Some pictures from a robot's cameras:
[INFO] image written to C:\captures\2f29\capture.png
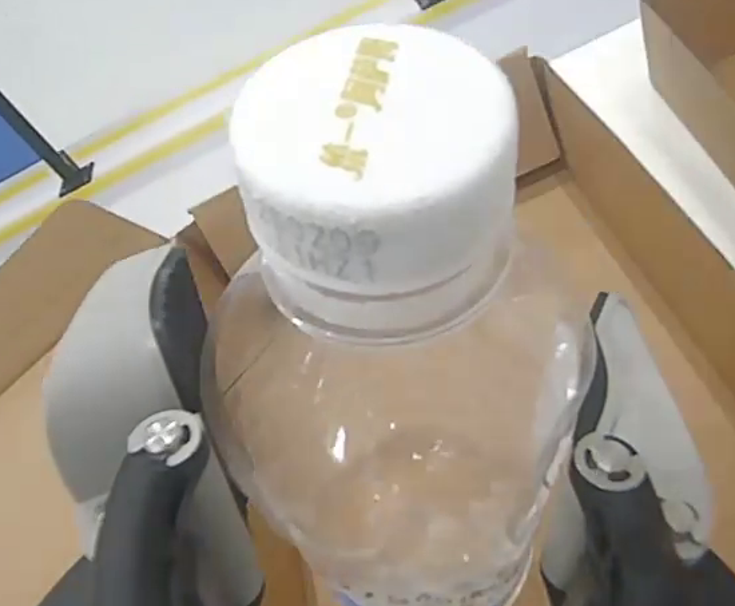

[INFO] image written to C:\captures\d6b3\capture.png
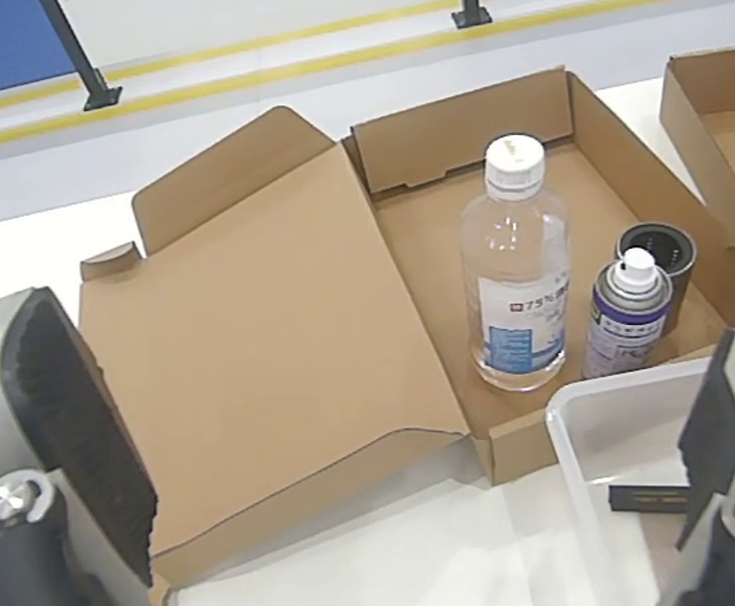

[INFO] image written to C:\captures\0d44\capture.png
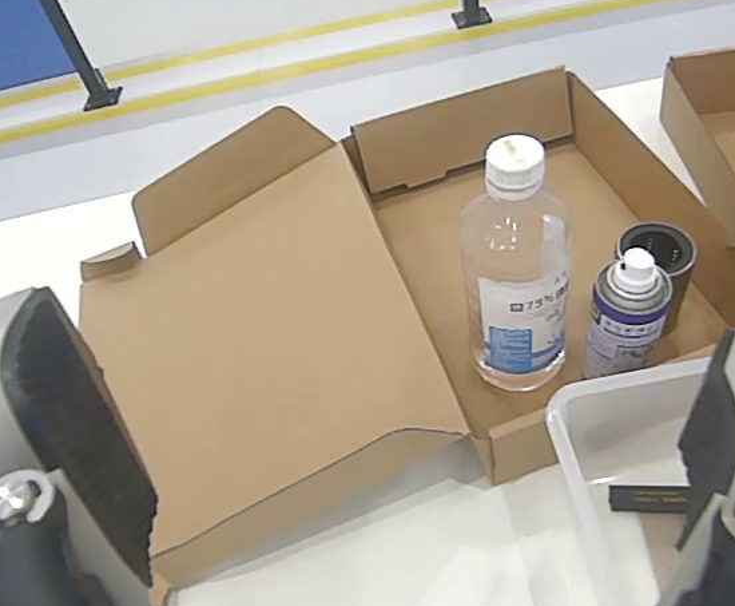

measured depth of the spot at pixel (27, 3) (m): 2.26
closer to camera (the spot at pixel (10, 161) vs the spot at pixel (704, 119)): spot at pixel (704, 119)
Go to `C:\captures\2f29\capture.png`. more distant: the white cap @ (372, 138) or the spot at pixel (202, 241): spot at pixel (202, 241)
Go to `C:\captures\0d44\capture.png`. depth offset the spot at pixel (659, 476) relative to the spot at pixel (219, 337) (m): -0.10
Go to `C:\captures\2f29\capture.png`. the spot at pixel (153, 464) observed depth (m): 0.09
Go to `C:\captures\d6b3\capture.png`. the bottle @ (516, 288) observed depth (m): 0.37
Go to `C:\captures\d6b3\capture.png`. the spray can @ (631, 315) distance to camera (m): 0.36
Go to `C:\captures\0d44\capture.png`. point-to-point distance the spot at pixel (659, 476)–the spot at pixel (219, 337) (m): 0.32
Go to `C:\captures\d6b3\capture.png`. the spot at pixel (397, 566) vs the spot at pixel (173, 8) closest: spot at pixel (397, 566)
